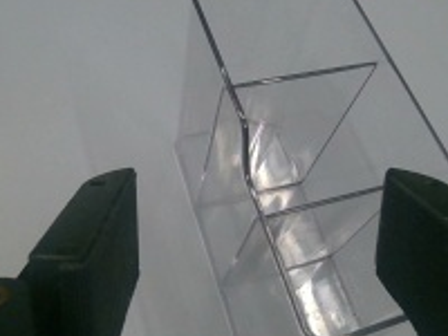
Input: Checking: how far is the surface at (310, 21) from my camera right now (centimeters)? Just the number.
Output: 20.3
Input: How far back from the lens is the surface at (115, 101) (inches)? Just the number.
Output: 10.6
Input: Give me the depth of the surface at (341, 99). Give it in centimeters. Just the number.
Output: 19.1
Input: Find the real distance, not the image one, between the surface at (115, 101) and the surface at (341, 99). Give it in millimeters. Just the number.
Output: 132
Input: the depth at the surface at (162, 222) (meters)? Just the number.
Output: 0.239
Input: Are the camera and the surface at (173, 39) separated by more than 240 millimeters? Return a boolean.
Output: true
